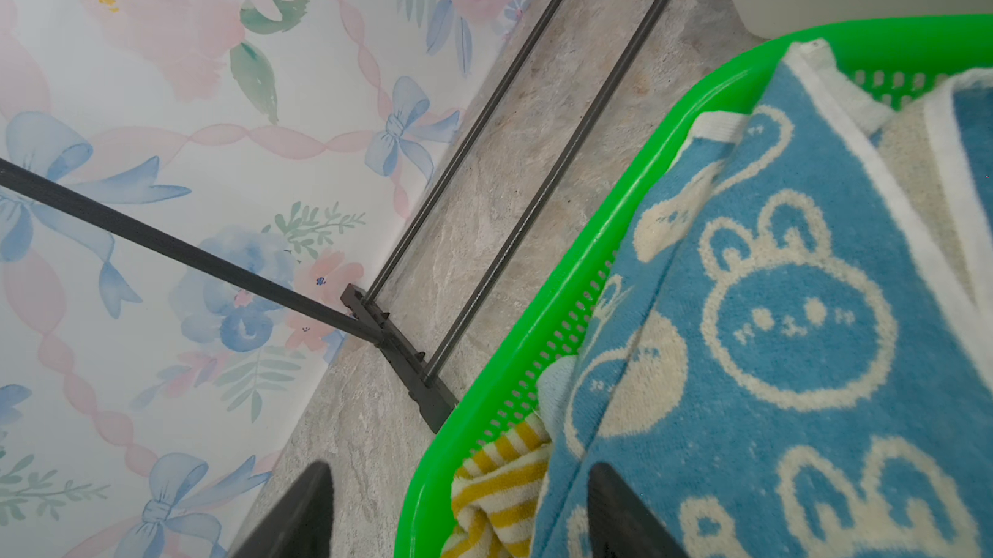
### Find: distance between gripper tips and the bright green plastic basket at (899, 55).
25.4 centimetres

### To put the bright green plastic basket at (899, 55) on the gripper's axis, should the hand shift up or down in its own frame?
Up

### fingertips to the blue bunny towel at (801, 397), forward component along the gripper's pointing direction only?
2.9 centimetres

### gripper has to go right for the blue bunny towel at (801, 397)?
Yep

